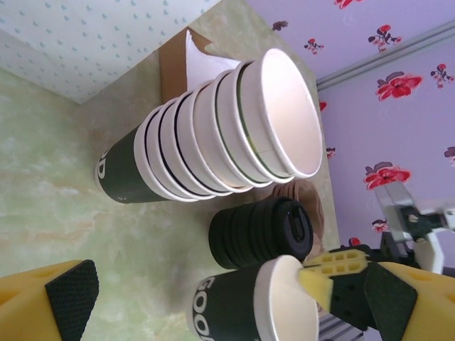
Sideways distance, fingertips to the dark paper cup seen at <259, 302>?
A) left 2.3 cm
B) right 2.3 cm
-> B) right 2.3 cm
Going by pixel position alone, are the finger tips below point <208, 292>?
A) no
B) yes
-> A) no
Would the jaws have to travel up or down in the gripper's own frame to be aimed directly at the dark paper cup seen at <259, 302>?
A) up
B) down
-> B) down
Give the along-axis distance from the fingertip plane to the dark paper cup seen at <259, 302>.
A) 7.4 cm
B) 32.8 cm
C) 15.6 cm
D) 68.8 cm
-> A) 7.4 cm
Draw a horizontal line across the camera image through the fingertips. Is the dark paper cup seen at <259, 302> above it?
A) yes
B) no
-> B) no
